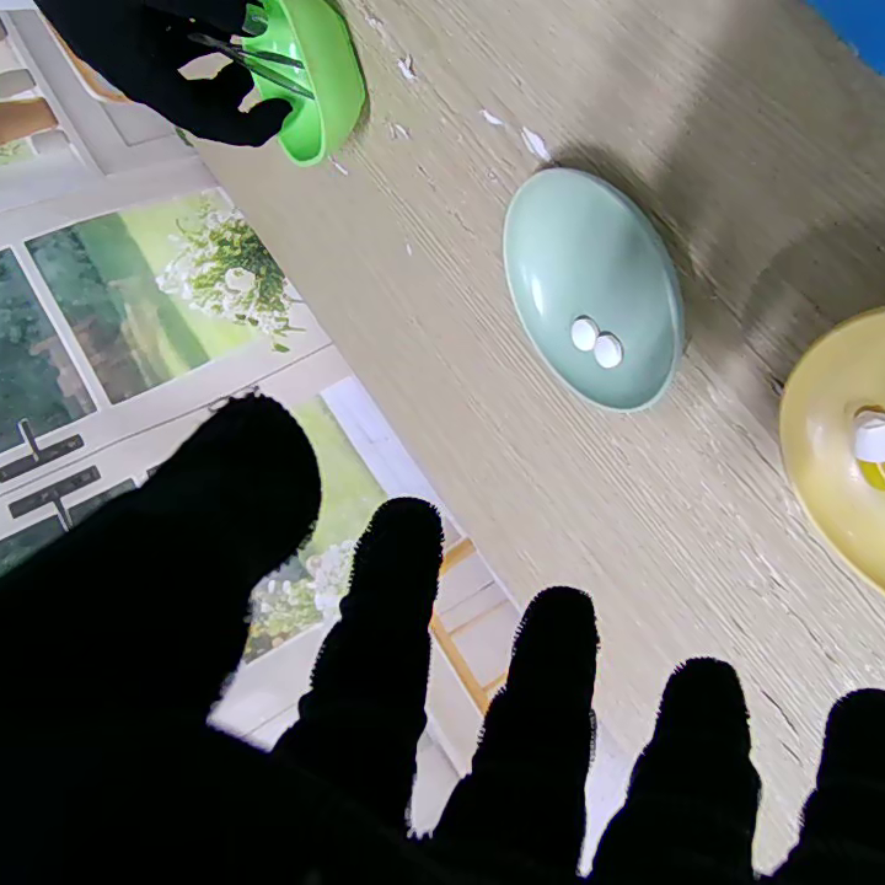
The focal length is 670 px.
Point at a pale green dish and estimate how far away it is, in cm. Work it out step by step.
Pixel: (589, 266)
Edge pixels: (537, 173), (651, 402)
Span in pixels = sqrt((651 - 537)^2 + (402 - 173)^2) = 256 px
Real span ≈ 9.3 cm
Depth = focal length * real span / span in pixels = 670 * 9.3 / 256 = 24.3 cm
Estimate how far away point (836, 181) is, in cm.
16.6
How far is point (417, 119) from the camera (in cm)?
29.7
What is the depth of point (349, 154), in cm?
35.8
